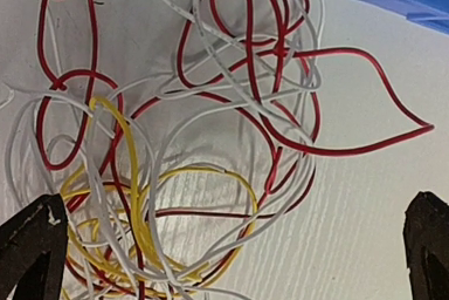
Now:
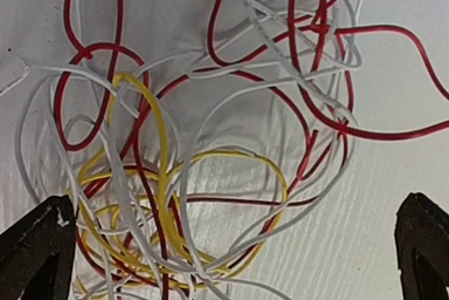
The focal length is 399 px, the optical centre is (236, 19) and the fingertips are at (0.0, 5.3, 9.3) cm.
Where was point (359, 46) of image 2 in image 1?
[319, 67]
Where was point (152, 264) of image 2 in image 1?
[130, 274]
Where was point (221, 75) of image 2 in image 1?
[190, 96]
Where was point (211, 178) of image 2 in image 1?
[185, 193]
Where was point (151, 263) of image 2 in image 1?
[129, 273]
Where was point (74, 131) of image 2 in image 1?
[56, 151]
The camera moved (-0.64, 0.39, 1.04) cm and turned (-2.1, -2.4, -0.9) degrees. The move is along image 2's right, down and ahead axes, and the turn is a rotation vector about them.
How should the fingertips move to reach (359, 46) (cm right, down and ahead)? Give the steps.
Same point in image 1: (319, 67)
Lens distortion: too large to triangulate
Depth by eye ≈ 17.4 cm
Right of the camera ≈ 5.6 cm
Down from the camera ≈ 1.2 cm
From the fingertips = (right, down, depth) - fingertips = (5.6, 1.2, 17.4) - (0.0, 5.3, 9.3) = (5.6, -4.1, 8.1) cm
Between the fingers? no
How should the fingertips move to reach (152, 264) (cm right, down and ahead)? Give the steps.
Same point in image 1: (130, 274)
Lens distortion: too large to triangulate
Depth by eye ≈ 13.7 cm
Right of the camera ≈ -3.4 cm
Down from the camera ≈ 9.8 cm
From the fingertips = (right, down, depth) - fingertips = (-3.4, 9.8, 13.7) - (0.0, 5.3, 9.3) = (-3.4, 4.5, 4.4) cm
Between the fingers? no
